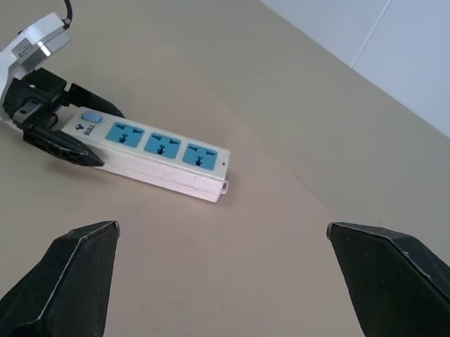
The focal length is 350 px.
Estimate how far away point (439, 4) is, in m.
0.57
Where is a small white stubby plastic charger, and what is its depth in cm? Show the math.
Location: (137, 151)
Endpoints: (62, 129), (225, 177)
Apparent span = sqrt((225 - 62)^2 + (177 - 129)^2) = 170 px
Real span ≈ 17.2 cm
Distance = focal length * real span / apparent span = 350 * 17.2 / 170 = 35.4 cm
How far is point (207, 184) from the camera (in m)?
0.37
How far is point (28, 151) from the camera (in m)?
0.37
